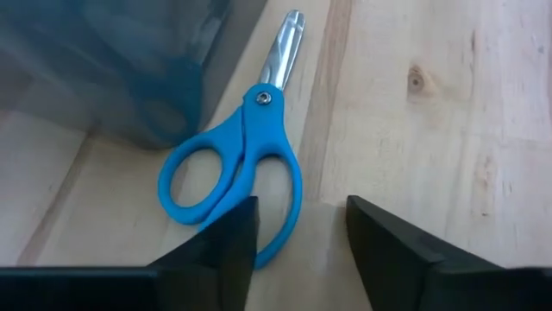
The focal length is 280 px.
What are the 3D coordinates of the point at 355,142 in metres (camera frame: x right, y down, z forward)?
(0.030, -0.007, 0.110)

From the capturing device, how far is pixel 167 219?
108 mm

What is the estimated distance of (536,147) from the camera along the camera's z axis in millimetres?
108

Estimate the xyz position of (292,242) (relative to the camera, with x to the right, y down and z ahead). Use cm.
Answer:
(0.5, 3.0, 10.0)

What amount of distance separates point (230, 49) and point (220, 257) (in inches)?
3.57

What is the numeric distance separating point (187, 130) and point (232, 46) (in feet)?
0.137

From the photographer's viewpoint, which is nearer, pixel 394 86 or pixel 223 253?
pixel 223 253

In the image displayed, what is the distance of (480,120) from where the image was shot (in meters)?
0.113

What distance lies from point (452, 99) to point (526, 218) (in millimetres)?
52

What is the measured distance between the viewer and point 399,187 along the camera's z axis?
106 mm

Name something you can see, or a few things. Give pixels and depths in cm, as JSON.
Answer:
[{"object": "blue-handled scissors", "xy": [244, 164], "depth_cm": 10.4}]

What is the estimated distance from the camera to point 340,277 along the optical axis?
9.7 centimetres

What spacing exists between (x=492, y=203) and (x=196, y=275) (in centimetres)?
10.9

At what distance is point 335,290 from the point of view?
95 millimetres

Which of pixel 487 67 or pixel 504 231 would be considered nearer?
pixel 504 231

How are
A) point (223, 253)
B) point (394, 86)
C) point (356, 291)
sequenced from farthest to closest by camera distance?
1. point (394, 86)
2. point (356, 291)
3. point (223, 253)

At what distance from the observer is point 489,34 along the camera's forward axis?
125 mm

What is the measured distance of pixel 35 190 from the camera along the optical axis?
0.379ft
